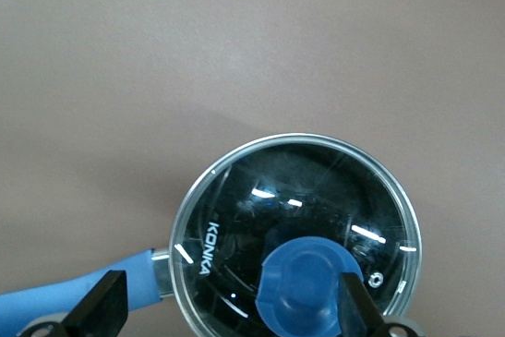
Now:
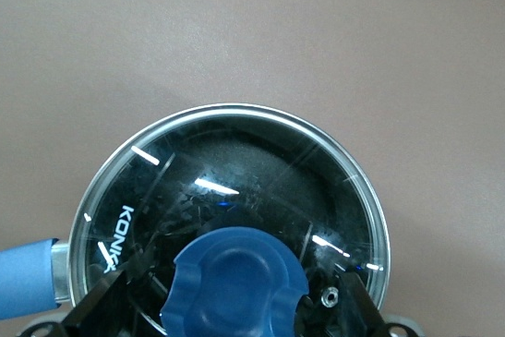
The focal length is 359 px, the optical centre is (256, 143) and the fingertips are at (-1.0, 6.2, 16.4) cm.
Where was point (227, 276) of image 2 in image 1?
[300, 271]
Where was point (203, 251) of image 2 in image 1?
[282, 256]
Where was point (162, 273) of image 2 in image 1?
[245, 271]
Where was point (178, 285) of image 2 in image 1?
[266, 281]
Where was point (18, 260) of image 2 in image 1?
[130, 267]
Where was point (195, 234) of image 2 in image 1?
[264, 237]
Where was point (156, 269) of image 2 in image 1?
[239, 268]
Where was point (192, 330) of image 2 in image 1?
[279, 312]
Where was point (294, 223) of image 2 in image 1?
[338, 219]
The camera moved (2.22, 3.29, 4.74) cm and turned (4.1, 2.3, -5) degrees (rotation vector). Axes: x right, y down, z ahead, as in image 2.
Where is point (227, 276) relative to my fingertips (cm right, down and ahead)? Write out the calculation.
Match in image 1: (300, 271)
Lens distortion: small
Without the rotation = (300, 271) rotated by (-4.1, -2.3, 5) degrees = (274, 303)
Parallax in x = 274 - 227 = 47 px
Pixels from centre = 274 - 256 = 18 px
Depth = (focal length * move right - pixels from centre * move ahead) / parallax = (359 * 2.22 - 18 * 4.74) / 47 = (796.98 - 85.32) / 47 = 711.66 / 47 = 15.1 cm
Right of the camera = (x - centre x) * depth / focal length = (227 - 256) * 15.1 / 359 = -1.2 cm
Down from the camera = (y - centre y) * depth / focal length = (276 - 143) * 15.1 / 359 = 5.6 cm
Offset = (right, down, depth) - fingertips = (-1.2, 5.6, 15.1) - (-1.0, 6.2, 16.4) = (-0.2, -0.6, -1.3) cm
Between the fingers? yes
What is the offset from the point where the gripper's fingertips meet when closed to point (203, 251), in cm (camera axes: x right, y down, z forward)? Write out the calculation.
Match in image 1: (282, 256)
Lens distortion: small
Without the rotation = (282, 256) rotated by (-4.1, -2.3, 5) degrees = (257, 286)
Parallax in x = 257 - 203 = 54 px
Pixels from centre = 257 - 256 = 1 px
Depth = (focal length * move right - pixels from centre * move ahead) / parallax = (359 * 2.22 - 1 * 4.74) / 54 = (796.98 - 4.74) / 54 = 792.24 / 54 = 14.7 cm
Right of the camera = (x - centre x) * depth / focal length = (203 - 256) * 14.7 / 359 = -2.2 cm
Down from the camera = (y - centre y) * depth / focal length = (251 - 143) * 14.7 / 359 = 4.4 cm
Offset = (right, down, depth) - fingertips = (-2.2, 4.4, 14.7) - (-1.0, 6.2, 16.4) = (-1.2, -1.8, -1.7) cm
Between the fingers? no
